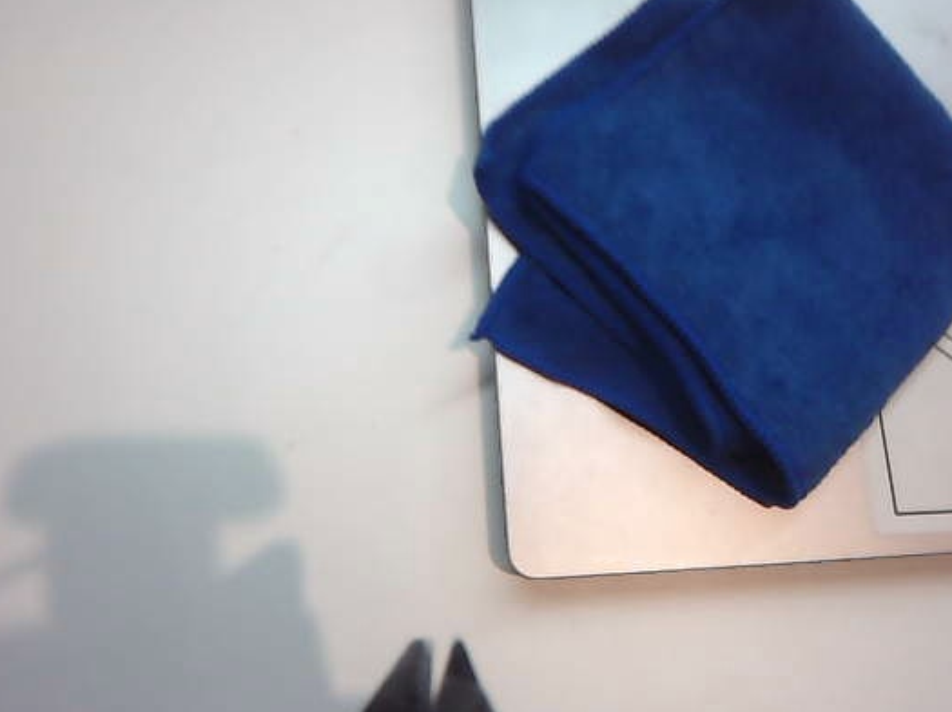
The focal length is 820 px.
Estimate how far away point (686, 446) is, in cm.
29.1
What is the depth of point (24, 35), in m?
0.33
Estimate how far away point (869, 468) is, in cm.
29.7
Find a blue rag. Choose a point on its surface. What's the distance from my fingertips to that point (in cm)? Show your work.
Where the fingertips would meet: at (437, 674), depth ~ 9.5 cm
Blue rag: at (749, 216), depth ~ 29.7 cm
Forward = object depth - fingertip depth = 29.7 - 9.5 = 20.2 cm
Right of the fingertips ~ 9.3 cm
Down from the fingertips ~ -8.4 cm
Distance = sqrt(forward**2 + right**2 + down**2) = sqrt(20.2**2 + 9.3**2 + (-8.4)**2) = 23.8 cm
